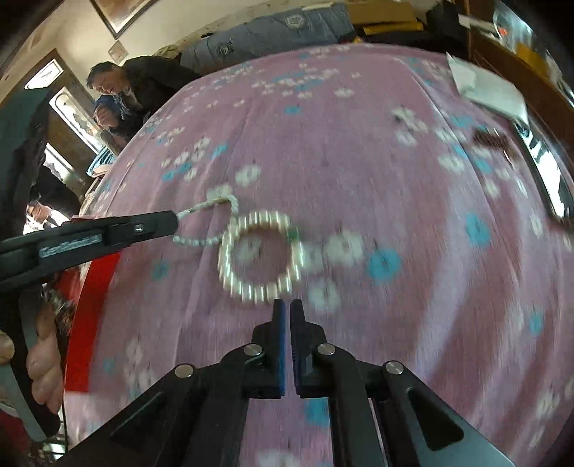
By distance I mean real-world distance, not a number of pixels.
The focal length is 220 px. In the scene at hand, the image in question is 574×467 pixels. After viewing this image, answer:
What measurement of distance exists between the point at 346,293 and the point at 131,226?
0.143 meters

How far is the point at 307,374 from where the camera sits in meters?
0.069

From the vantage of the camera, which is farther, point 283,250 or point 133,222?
point 283,250

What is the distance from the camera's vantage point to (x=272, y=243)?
0.163 m

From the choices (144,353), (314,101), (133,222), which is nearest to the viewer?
(133,222)

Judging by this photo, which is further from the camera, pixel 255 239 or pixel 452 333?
pixel 255 239

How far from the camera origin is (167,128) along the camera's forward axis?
0.356 meters

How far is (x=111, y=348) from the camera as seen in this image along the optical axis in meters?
0.165

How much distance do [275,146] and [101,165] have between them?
8.855 feet

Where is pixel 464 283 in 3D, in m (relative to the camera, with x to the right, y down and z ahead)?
(0.118, 0.023, 0.106)

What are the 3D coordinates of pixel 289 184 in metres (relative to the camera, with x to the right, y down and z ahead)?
(0.005, -0.055, 0.185)

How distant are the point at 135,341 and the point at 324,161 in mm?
243

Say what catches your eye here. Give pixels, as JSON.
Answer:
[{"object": "slippery larger pearl bracelet", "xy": [225, 259]}]

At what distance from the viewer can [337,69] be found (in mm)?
278

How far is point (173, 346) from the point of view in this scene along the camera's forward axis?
0.485ft

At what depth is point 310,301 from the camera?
136 millimetres

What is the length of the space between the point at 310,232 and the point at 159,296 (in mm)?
143

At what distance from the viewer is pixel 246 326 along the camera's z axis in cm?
14.0
